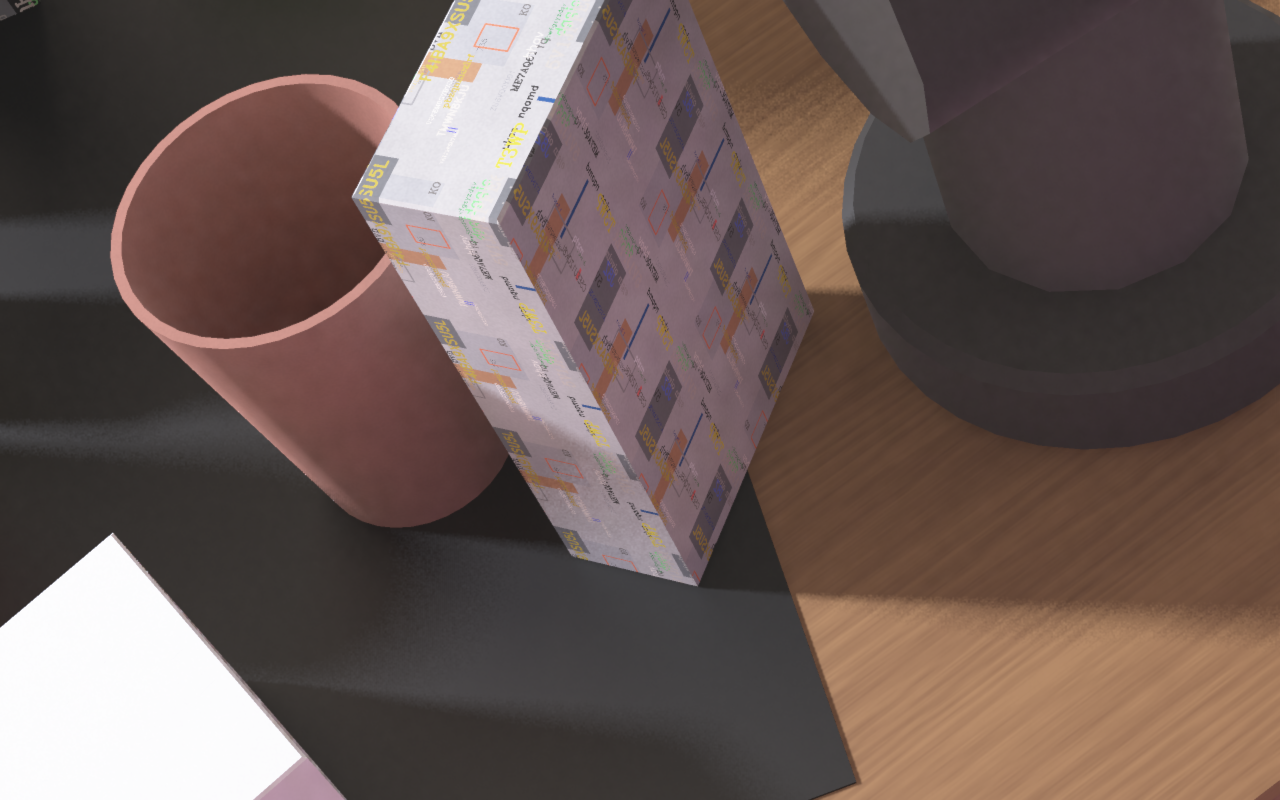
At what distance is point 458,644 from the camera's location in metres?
0.740

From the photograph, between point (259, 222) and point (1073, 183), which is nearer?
point (1073, 183)

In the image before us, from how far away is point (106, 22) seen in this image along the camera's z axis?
2.991 feet

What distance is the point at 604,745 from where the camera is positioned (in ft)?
2.332

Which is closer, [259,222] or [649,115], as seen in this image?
[649,115]

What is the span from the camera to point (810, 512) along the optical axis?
732 mm

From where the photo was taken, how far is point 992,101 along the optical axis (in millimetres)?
643

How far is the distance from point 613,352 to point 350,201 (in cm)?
12.4

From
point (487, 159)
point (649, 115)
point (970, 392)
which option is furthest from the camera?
point (970, 392)

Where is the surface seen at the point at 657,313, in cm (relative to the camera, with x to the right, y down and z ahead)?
(0.4, -2.2, 67.3)

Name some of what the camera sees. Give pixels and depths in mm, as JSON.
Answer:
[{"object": "cup", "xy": [276, 259], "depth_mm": 753}]

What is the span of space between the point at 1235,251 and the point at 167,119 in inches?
14.19

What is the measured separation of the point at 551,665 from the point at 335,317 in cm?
12.2

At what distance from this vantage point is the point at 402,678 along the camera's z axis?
0.739 metres

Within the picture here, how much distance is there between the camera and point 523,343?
0.640m

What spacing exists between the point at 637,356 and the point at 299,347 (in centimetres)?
8.4

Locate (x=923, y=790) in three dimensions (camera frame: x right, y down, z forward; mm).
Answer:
(71, 98, 680)

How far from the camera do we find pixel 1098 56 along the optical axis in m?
0.627
